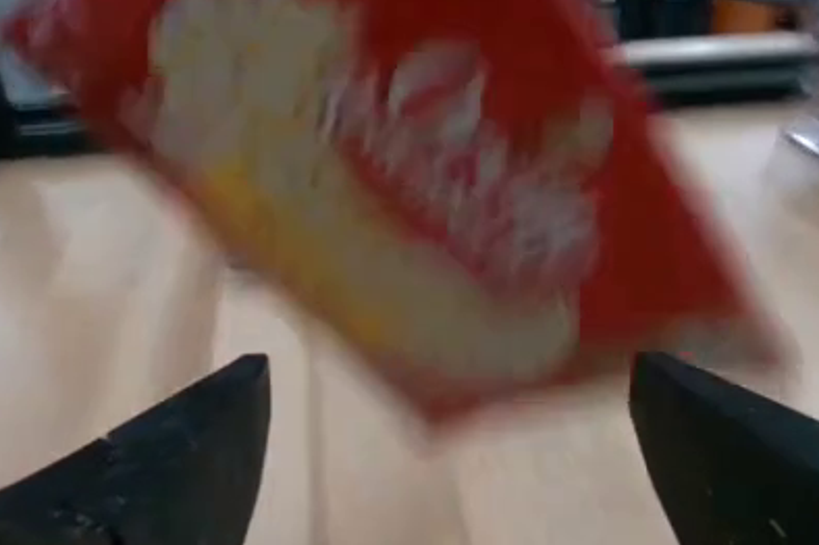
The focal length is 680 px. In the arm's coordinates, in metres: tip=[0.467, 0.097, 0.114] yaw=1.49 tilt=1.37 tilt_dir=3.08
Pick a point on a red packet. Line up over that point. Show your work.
Red packet: at (323, 42)
Spot straight below the gripper: below the image
Offset right in the image ≈ -0.019 m
Offset up in the image ≈ 0.046 m
Image right, in the arm's axes = (cos(yaw), sin(yaw)) = (cos(1.49), sin(1.49)) = (0.081, 0.997)
Image up, in the arm's axes = (-sin(yaw), cos(yaw)) = (-0.997, 0.081)
Move = offset right × image right + offset up × image up = -0.019 × (0.081, 0.997) + 0.046 × (-0.997, 0.081) = (-0.047, -0.015) m
Goal = tip + move = (0.467, 0.097) + (-0.047, -0.015) = (0.420, 0.082) m
Distance to move = √((-0.047)² + (-0.015)²) = 0.049 m
Lined up before moving (within 0.02 m)? 0.049 ≥ 0.02, so no
